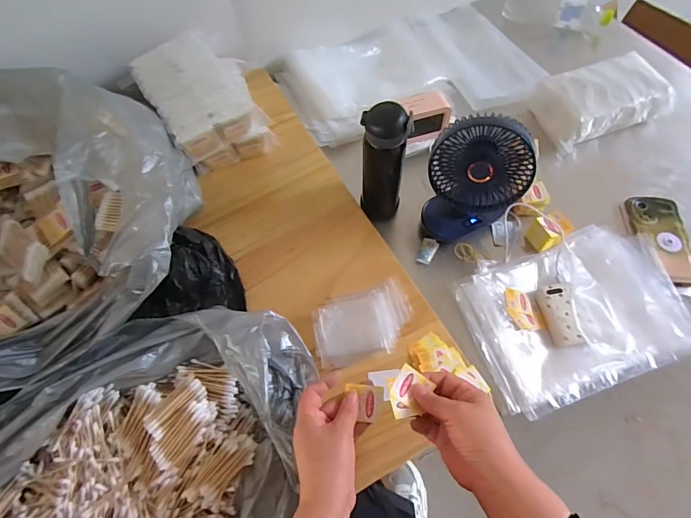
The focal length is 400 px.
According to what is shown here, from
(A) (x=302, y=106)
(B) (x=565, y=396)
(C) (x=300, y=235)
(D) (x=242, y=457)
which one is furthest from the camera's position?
(A) (x=302, y=106)

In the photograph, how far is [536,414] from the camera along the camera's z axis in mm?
544

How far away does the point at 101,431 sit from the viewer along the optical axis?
48.5cm

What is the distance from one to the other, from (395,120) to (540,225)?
0.302 metres

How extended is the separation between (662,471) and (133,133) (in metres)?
1.272

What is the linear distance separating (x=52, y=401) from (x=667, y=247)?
0.916 metres

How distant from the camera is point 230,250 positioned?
65.0 cm

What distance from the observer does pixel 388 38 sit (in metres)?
0.898

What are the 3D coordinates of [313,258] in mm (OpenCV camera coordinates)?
(-53, -1, 656)

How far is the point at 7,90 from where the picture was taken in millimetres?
594

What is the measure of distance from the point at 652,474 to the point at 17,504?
3.949ft

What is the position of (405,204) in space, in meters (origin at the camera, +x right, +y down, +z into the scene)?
(0.111, -0.101, 0.744)

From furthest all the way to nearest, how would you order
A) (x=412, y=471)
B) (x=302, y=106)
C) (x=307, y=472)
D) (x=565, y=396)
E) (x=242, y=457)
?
(x=412, y=471)
(x=302, y=106)
(x=565, y=396)
(x=242, y=457)
(x=307, y=472)

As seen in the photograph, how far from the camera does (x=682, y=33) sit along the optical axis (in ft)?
3.550

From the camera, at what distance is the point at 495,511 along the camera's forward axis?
1.172ft

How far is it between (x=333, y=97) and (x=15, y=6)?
0.497 meters

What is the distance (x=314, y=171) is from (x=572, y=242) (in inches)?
18.02

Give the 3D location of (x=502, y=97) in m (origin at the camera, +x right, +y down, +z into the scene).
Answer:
(0.330, -0.338, 0.842)

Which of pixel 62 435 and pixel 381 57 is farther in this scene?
pixel 381 57

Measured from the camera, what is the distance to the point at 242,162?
73.4 cm

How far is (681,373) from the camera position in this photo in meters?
0.995

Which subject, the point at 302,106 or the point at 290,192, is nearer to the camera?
the point at 290,192
